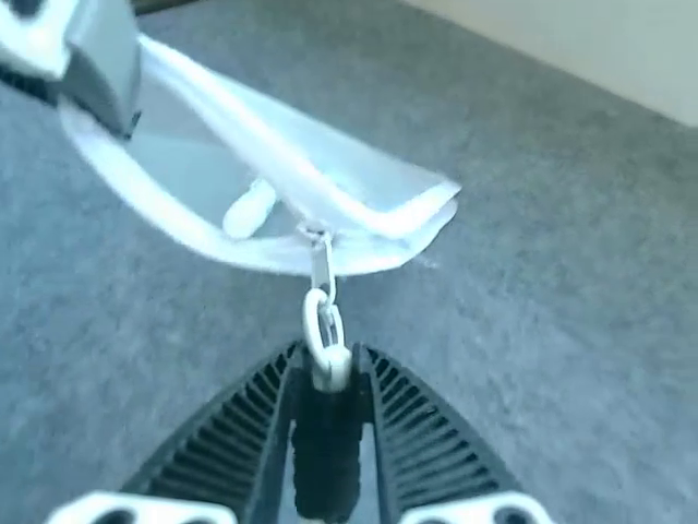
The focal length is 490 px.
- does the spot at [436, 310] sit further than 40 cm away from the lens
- nope
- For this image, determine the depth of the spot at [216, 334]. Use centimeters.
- 25.1 cm
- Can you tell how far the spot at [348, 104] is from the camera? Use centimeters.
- 38.5 cm
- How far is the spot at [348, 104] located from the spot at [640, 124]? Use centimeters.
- 22.1 cm
